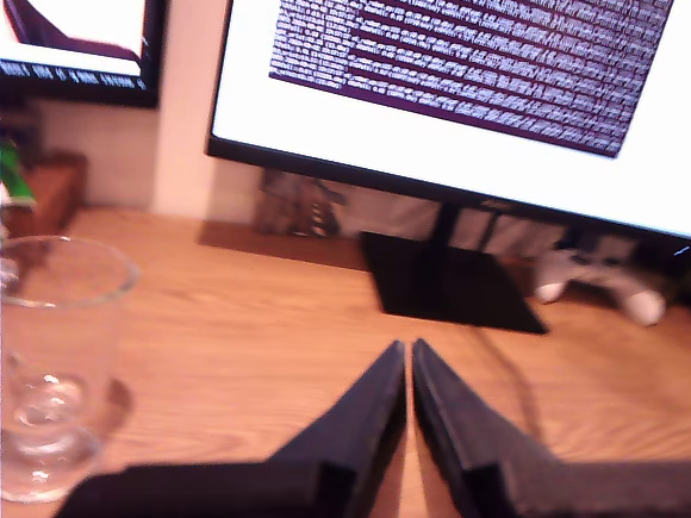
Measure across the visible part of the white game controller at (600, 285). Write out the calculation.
Real span: about 16.5 cm
Endpoints: (535, 270), (664, 300)
Span in the image = sqrt((664 - 535)^2 + (300 - 270)^2) = 132 px
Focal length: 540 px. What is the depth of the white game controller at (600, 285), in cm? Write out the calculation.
Depth = focal length * real span / span in the image = 540 * 16.5 / 132 = 67.5 cm
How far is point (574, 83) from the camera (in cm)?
50.0
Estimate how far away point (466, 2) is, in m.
0.453
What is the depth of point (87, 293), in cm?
26.6
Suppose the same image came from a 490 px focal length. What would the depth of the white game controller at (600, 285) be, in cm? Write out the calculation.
Depth = focal length * real span / span in the image = 490 * 16.5 / 132 = 61.2 cm
